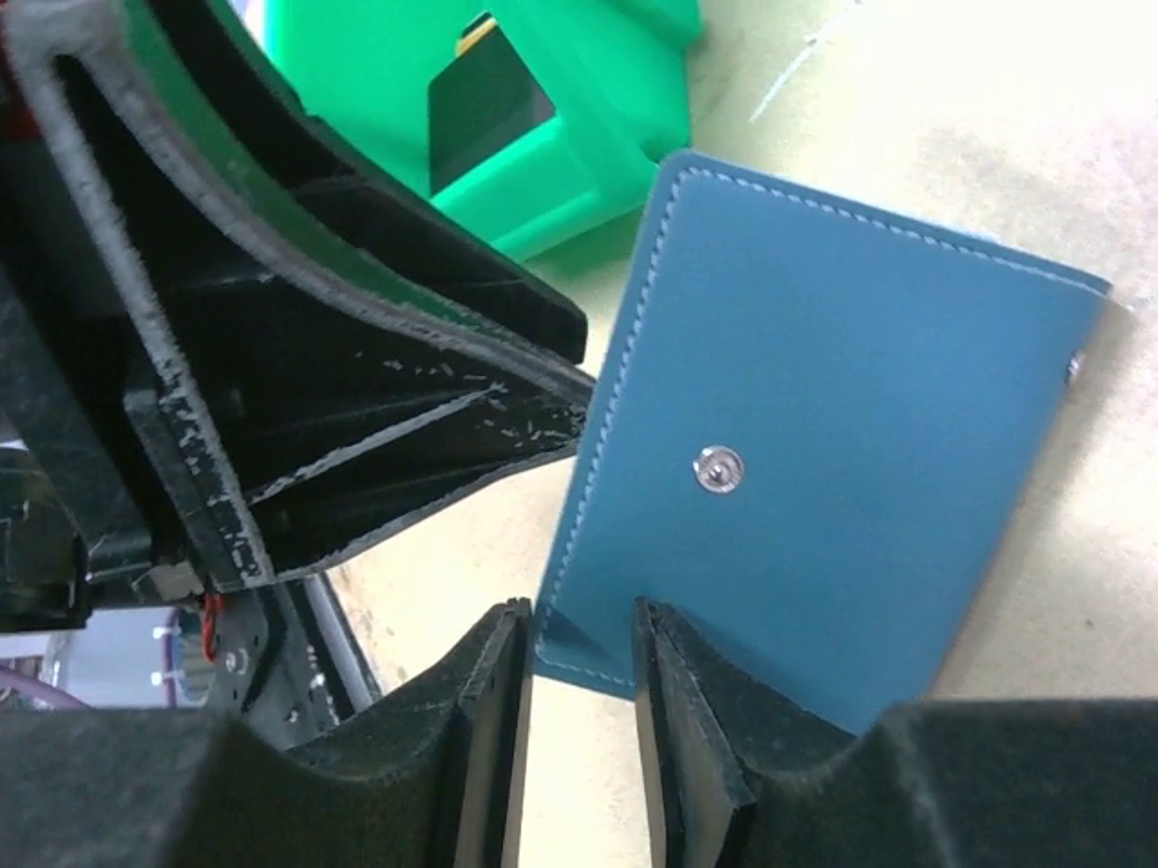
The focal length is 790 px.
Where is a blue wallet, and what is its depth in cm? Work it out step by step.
Location: (842, 360)
Edge pixels: (592, 406), (1003, 528)
Size in the image = √((1003 - 592)² + (528 - 406)²) = 429 px
Real size ≈ 7.8 cm
Depth = focal length × real size / size in the image = 790 × 7.8 / 429 = 14.4 cm
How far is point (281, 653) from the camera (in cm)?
39.0
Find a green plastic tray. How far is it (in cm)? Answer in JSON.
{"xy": [357, 53], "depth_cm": 26.4}
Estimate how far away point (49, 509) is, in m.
0.38
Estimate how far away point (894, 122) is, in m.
0.18
